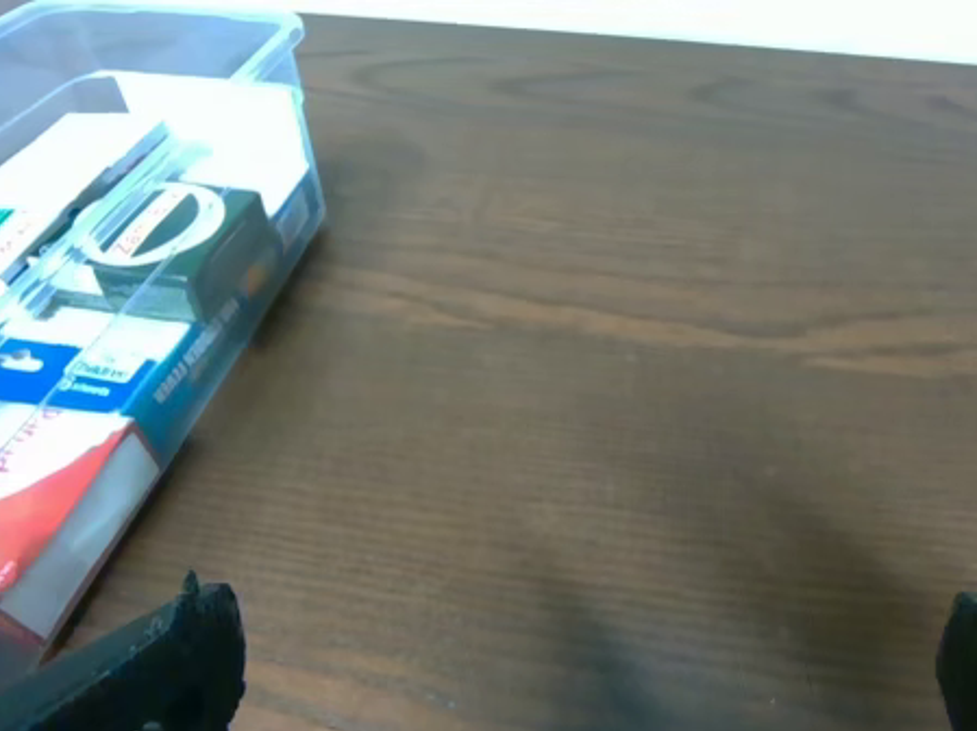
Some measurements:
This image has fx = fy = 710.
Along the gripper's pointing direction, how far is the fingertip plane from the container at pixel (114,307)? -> 189 millimeters
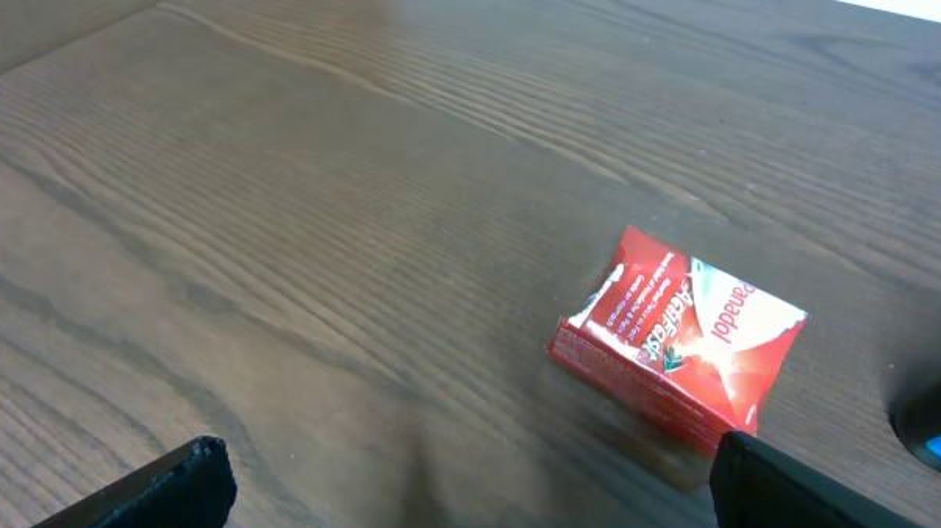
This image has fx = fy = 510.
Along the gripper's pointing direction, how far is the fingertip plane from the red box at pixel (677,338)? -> 101 millimeters
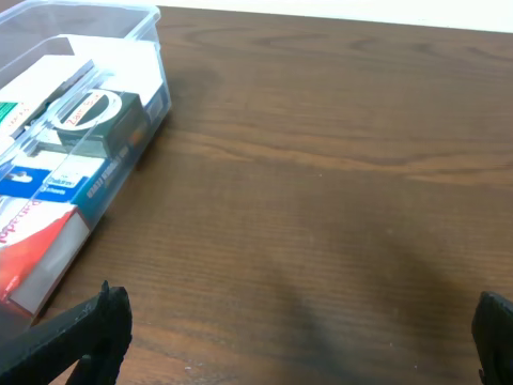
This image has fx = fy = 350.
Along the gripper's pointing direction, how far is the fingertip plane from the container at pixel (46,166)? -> 180 millimeters
